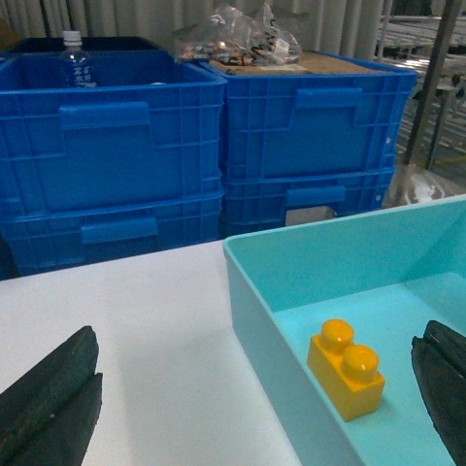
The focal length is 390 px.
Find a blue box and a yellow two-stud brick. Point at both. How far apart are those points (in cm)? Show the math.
Blue box: at (132, 140), depth ≈ 48.9 cm
Yellow two-stud brick: at (344, 366), depth ≈ 29.2 cm
Gap in the image plane ≈ 30.1 cm
Depth gap = 48.9 − 29.2 = 19.7 cm
Straight-line distance = √(gap in the image plane² + depth gap²) = √(30.1² + 19.7²) = 36.0 cm
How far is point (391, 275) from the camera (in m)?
0.456
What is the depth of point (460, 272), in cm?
47.3
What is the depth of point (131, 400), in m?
0.332
